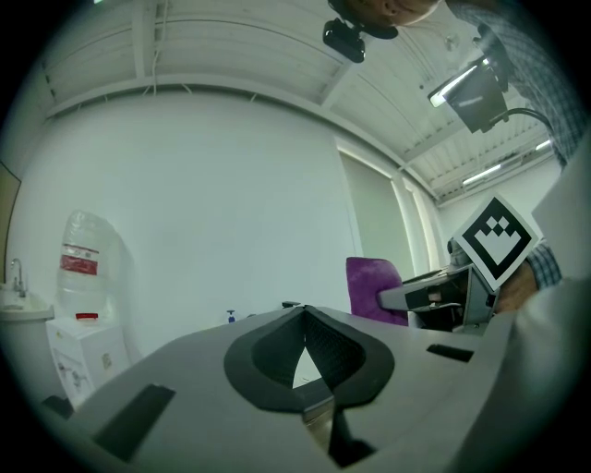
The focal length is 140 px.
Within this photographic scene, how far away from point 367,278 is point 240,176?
927mm

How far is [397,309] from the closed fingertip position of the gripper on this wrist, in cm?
12.4

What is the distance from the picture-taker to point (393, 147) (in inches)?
77.76

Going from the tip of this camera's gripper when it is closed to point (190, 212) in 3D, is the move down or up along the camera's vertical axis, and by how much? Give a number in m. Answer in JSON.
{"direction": "up", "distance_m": 0.179}

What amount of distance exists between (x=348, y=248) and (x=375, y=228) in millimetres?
808

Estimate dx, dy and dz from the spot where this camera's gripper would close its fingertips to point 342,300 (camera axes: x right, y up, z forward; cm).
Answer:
(31.4, -42.0, 82.2)

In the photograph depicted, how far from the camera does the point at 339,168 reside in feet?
4.38

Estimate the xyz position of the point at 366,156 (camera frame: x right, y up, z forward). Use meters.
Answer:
(1.044, 1.208, 1.838)

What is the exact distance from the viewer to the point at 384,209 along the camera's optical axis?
1.89 metres

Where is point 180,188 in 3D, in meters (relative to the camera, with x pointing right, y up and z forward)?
(-0.687, 0.274, 0.654)

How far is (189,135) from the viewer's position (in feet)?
2.43

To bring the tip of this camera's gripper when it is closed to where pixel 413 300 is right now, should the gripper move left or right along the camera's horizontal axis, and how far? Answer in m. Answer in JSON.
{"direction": "right", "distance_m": 0.122}

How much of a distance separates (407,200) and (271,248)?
112.86 inches

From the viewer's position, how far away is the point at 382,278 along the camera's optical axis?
175 millimetres

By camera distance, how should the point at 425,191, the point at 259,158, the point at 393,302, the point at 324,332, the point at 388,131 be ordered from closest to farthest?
the point at 324,332
the point at 393,302
the point at 259,158
the point at 388,131
the point at 425,191

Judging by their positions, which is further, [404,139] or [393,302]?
[404,139]

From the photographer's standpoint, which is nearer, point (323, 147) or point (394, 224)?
point (323, 147)

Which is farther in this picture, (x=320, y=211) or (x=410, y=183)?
(x=410, y=183)

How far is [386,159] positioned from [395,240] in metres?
1.50

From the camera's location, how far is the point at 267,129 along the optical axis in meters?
1.06

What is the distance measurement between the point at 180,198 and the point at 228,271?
0.51 meters

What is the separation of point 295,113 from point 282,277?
69.32 inches

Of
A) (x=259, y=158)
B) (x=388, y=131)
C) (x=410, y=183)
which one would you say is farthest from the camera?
(x=410, y=183)

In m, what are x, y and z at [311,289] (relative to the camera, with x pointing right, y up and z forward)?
(0.089, -0.346, 0.852)

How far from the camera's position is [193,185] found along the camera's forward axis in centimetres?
69.5

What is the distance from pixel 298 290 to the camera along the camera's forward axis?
2.670 feet

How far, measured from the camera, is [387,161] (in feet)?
6.88
